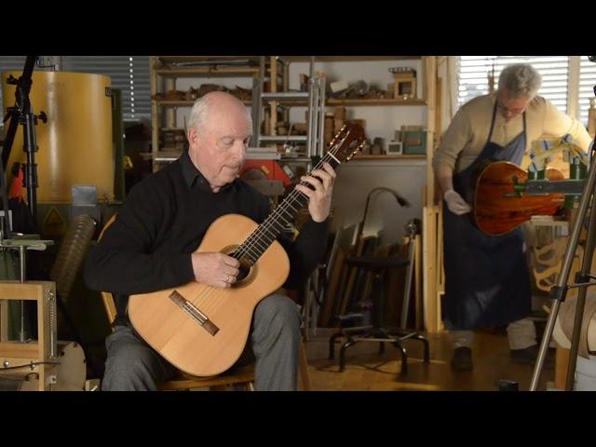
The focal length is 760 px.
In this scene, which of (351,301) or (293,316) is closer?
(293,316)

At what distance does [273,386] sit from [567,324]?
40.7 inches

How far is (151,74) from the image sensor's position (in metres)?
5.68

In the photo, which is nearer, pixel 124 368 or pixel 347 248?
pixel 124 368

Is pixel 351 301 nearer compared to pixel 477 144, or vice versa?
pixel 477 144

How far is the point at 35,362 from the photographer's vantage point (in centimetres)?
245

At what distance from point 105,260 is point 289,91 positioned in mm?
3392

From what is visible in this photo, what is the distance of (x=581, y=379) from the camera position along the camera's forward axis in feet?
8.38

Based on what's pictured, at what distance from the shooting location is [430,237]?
4.92 m

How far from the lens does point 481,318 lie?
406 cm

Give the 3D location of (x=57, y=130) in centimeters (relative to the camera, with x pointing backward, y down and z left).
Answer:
(-358, -44, 113)

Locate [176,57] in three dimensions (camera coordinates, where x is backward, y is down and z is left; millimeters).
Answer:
(-5645, -1232, 900)

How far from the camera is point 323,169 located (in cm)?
220

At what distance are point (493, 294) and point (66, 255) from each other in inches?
86.1

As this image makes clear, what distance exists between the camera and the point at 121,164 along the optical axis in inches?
170

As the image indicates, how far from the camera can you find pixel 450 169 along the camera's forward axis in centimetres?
393

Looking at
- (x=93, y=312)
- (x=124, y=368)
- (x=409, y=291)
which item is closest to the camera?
(x=124, y=368)

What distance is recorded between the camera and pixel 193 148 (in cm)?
234

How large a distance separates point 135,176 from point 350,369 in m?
2.42

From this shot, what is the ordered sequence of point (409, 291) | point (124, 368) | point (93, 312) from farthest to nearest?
point (409, 291), point (93, 312), point (124, 368)

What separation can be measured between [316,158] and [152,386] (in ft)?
5.50

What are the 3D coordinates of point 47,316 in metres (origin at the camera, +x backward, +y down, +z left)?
(-2.42, 0.29, 0.79)

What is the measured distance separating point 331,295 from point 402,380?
4.61ft
